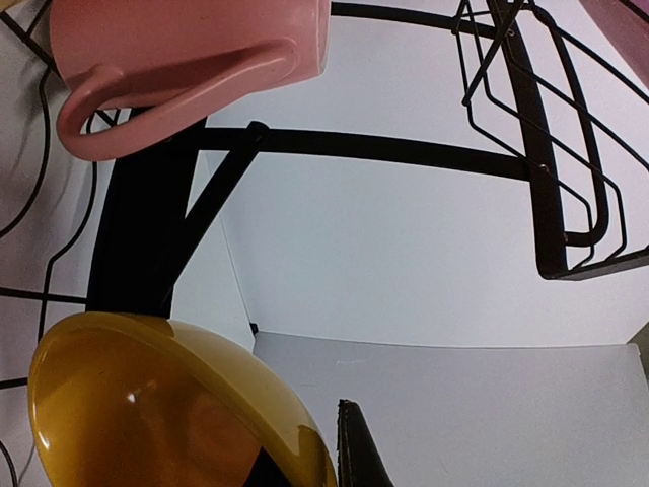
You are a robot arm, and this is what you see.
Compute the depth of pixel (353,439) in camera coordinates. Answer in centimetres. approximately 7.2 centimetres
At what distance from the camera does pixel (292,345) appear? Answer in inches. approximately 26.3 inches
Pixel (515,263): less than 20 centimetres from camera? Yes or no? no
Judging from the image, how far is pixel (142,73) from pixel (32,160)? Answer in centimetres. approximately 6.4 centimetres
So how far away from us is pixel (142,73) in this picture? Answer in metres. approximately 0.104 metres
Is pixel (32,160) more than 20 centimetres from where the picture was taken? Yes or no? no
